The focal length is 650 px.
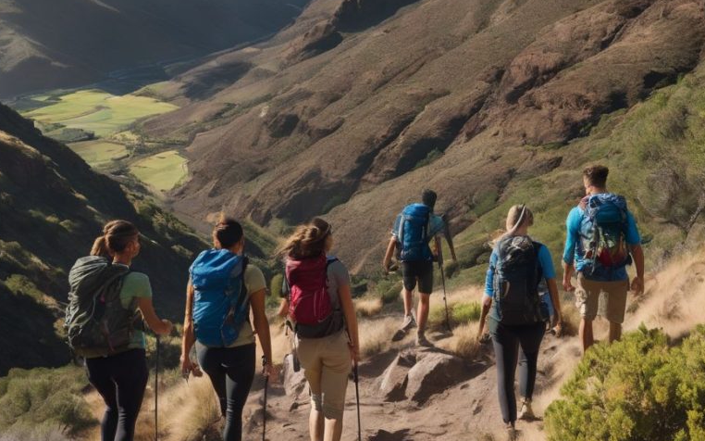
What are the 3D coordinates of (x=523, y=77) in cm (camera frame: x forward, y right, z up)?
(5827, 1542, 1292)

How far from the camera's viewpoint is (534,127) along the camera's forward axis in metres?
51.0

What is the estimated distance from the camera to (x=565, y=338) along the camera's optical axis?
334 inches

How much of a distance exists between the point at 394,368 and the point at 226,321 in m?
3.88

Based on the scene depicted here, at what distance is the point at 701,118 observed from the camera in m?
18.8

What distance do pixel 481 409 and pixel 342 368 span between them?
229 centimetres

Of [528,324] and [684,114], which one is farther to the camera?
[684,114]

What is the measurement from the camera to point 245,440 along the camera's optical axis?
7.29m

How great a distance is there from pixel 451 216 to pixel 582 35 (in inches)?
969

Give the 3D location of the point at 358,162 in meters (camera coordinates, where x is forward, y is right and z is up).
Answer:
(65.15, 0.62, 5.83)

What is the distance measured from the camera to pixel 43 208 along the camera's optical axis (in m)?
37.1

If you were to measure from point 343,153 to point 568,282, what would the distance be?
6181 centimetres

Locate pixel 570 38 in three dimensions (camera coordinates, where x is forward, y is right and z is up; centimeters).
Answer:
(5882, 1991, 1662)

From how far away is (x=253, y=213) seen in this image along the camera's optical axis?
70018 mm

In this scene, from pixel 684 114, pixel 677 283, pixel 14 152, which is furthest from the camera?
pixel 14 152

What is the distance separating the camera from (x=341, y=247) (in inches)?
2010

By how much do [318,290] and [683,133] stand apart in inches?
784

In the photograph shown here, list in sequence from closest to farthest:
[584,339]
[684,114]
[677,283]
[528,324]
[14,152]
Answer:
1. [528,324]
2. [584,339]
3. [677,283]
4. [684,114]
5. [14,152]

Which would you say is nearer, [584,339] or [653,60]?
[584,339]

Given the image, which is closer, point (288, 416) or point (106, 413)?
point (106, 413)

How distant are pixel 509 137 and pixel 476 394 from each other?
47.5 metres

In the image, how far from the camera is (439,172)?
2062 inches

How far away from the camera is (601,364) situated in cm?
438
